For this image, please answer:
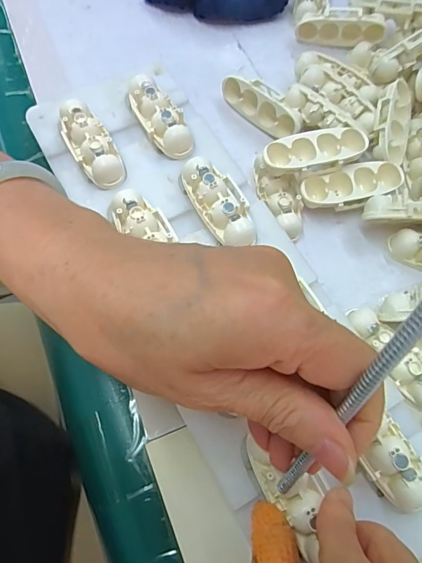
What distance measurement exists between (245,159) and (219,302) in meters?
0.186

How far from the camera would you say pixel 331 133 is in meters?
0.265

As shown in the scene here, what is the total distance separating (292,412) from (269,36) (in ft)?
1.007

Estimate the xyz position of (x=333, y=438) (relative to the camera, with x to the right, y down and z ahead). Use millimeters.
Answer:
(39, 50, 138)

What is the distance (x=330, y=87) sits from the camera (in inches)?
11.31

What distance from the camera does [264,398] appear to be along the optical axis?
0.141m

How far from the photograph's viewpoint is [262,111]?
291 millimetres

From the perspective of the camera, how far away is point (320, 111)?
28.2cm

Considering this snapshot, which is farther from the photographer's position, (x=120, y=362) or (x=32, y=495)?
(x=32, y=495)

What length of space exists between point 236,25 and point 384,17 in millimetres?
110

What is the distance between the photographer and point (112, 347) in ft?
0.449

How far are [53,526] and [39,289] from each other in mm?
253

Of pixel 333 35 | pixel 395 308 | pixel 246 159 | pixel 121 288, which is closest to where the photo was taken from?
pixel 121 288

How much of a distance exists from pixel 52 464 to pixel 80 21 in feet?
1.126

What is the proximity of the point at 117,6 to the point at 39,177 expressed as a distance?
23.3 cm

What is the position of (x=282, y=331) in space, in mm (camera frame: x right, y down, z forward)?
(20, 14, 123)

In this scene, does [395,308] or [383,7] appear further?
[383,7]

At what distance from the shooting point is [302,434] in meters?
0.140

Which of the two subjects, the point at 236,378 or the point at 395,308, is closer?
the point at 236,378

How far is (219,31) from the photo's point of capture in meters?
0.337

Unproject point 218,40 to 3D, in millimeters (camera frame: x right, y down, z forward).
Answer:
(6, -186, 334)

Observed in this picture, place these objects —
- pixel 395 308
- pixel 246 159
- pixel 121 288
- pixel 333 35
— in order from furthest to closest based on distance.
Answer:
pixel 333 35 → pixel 246 159 → pixel 395 308 → pixel 121 288

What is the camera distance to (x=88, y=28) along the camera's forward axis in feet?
1.091
